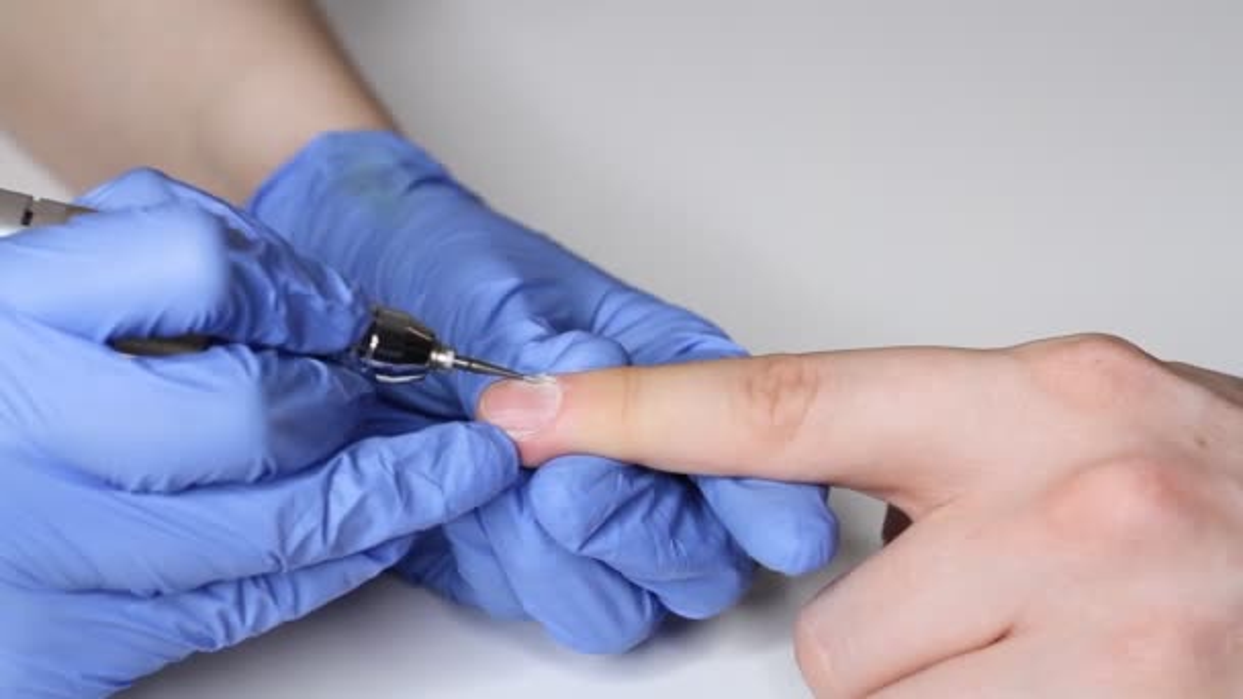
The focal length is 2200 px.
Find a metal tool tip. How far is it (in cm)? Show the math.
Pixel: (487, 368)
Edges: (454, 360), (532, 377)
Span in pixels = √((532 - 454)² + (377 - 360)²) = 80 px
Real span ≈ 1.2 cm
Distance = focal length · real span / span in pixels = 2200 · 1.2 / 80 = 33.0 cm
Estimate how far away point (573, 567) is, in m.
0.34
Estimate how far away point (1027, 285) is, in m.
0.44
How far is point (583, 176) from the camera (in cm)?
47.3
